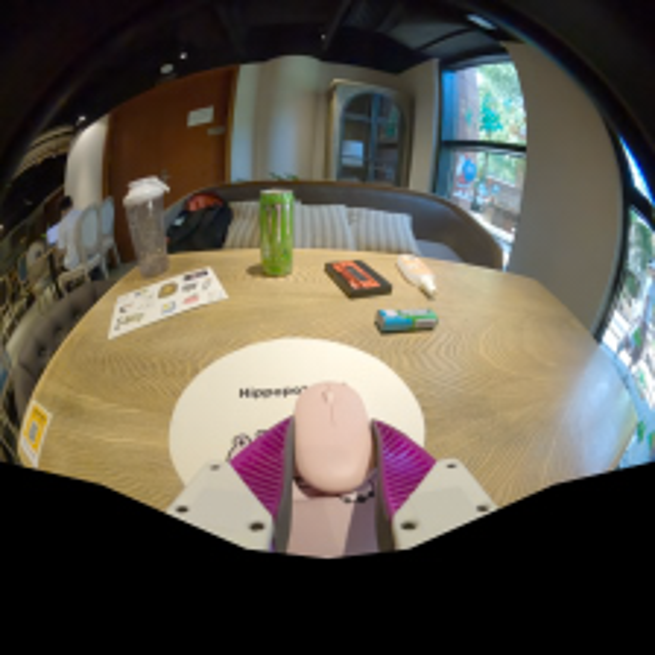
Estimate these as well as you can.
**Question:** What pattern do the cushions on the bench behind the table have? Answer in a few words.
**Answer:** Vertical stripes

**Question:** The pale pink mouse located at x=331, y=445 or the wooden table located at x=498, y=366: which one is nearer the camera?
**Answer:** the pale pink mouse

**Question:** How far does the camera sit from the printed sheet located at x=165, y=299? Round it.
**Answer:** around 37 centimetres

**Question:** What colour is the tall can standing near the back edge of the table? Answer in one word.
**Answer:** Green

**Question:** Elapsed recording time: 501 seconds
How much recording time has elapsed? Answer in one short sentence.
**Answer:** The elapsed recording time is 501 seconds.

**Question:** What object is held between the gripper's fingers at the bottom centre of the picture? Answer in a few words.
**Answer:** A computer mouse

